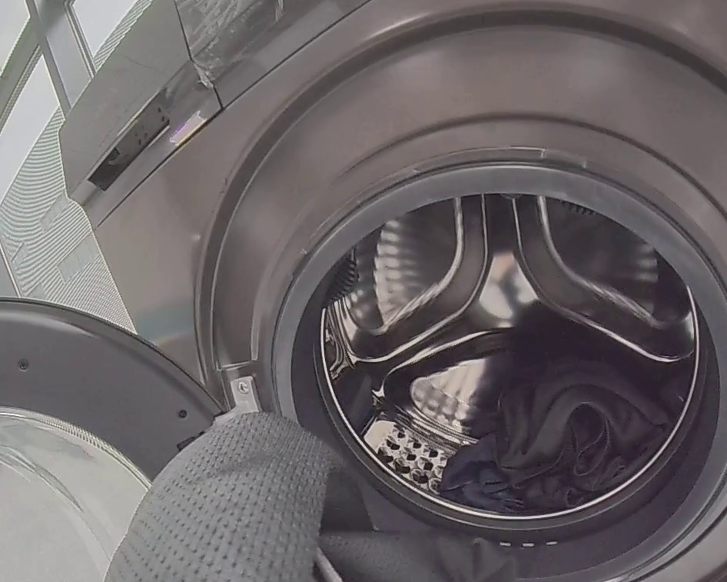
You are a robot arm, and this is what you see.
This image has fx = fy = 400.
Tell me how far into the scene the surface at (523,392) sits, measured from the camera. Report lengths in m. 0.37 meters
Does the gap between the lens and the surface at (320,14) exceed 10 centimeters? yes
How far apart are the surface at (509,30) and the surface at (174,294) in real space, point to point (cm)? 30 centimeters
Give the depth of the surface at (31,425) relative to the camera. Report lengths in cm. 22 centimeters
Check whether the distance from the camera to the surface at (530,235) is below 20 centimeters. no
